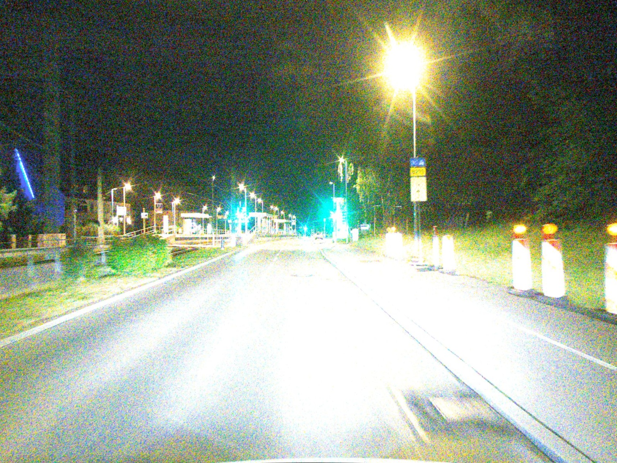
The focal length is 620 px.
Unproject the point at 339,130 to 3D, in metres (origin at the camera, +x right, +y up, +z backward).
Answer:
(2.03, 6.38, -41.23)

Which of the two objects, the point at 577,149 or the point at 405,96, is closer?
the point at 577,149

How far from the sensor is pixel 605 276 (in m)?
9.62

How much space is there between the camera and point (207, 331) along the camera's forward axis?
9627mm

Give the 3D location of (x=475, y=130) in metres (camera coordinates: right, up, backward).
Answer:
(11.43, 6.59, -42.64)

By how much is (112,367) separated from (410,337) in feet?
14.4

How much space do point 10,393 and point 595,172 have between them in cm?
1963

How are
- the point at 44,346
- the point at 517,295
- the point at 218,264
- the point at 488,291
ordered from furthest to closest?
the point at 218,264
the point at 488,291
the point at 517,295
the point at 44,346

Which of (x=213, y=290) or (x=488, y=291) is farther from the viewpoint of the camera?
(x=213, y=290)

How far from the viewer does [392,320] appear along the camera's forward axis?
11022 mm

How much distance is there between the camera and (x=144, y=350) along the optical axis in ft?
26.5

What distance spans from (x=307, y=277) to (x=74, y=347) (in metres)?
13.0

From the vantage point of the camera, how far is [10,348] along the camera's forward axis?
799cm

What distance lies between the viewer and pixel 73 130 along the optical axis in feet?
51.5

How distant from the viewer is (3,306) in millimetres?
11069

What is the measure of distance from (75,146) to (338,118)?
98.7ft

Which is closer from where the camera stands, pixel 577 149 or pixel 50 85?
pixel 50 85

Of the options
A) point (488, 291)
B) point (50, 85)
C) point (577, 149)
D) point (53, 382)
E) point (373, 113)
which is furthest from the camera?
point (373, 113)

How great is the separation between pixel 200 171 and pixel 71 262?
32473mm

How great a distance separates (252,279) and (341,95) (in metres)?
25.9

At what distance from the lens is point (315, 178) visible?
7722cm

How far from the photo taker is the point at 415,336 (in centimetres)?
932

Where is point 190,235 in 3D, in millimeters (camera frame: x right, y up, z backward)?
(-14321, -501, -75648)
